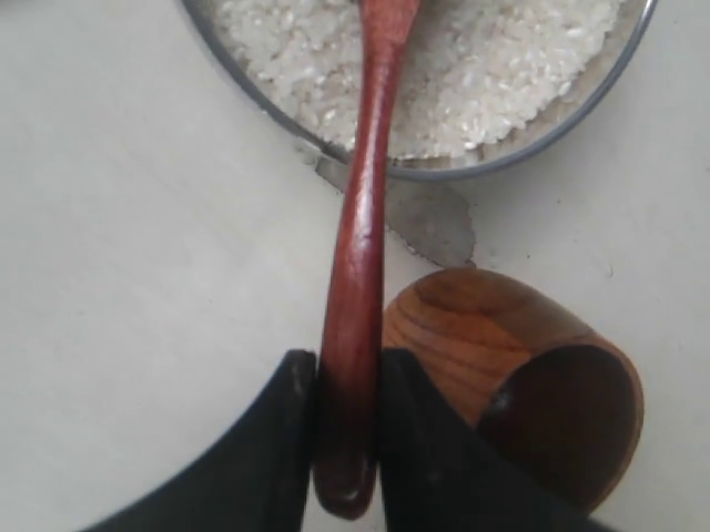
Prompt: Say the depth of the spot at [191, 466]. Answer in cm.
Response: approx. 7.3 cm

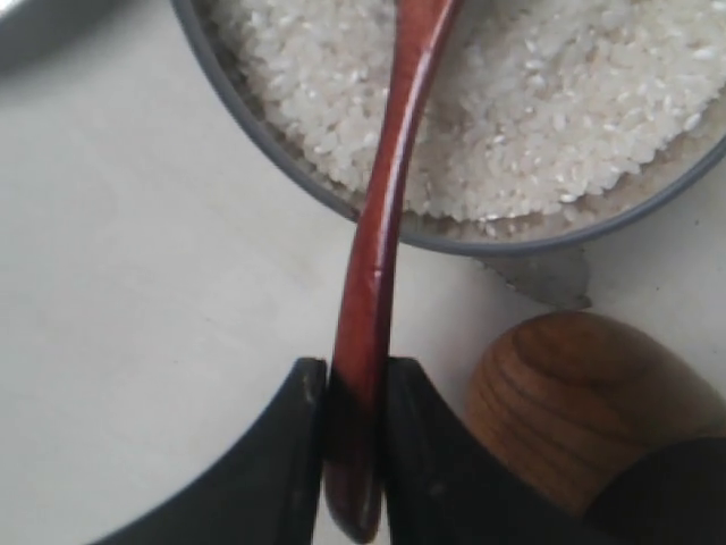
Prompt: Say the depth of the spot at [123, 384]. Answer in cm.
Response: approx. 18.8 cm

